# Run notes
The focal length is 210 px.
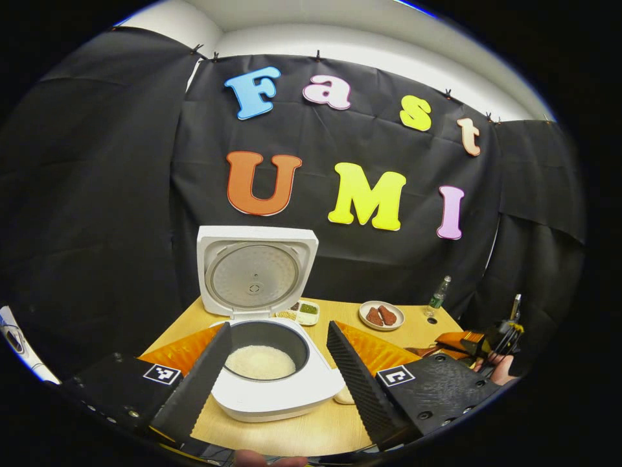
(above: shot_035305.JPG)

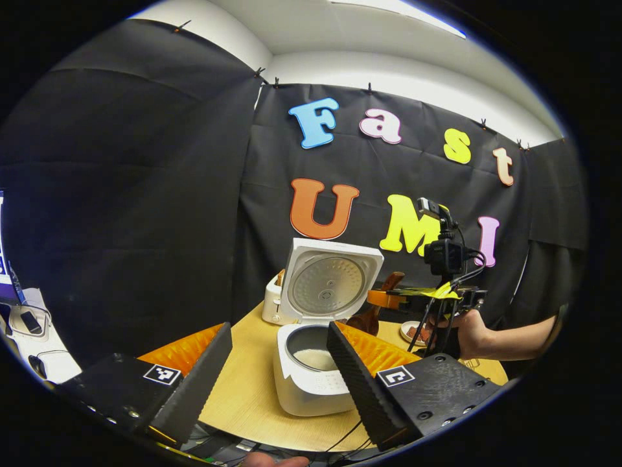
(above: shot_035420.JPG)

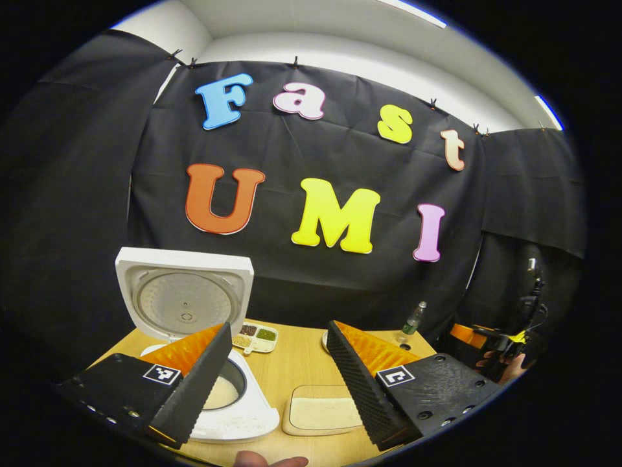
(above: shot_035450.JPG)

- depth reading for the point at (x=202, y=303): 30.1 cm
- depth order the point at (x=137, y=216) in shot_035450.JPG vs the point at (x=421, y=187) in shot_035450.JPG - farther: the point at (x=421, y=187) in shot_035450.JPG
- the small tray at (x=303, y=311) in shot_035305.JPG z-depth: 70.3 cm
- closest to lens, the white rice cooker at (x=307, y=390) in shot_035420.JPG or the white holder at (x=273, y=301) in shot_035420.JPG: the white rice cooker
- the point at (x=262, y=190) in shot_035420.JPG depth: 91.5 cm
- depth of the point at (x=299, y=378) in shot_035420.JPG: 24.2 cm
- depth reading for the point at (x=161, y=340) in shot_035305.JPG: 35.9 cm
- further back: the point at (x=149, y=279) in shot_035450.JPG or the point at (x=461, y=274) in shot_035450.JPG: the point at (x=461, y=274) in shot_035450.JPG
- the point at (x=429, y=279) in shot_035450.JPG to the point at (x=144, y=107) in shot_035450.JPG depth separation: 35.4 cm
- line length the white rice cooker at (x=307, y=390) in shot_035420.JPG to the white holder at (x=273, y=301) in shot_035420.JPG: 42.8 cm
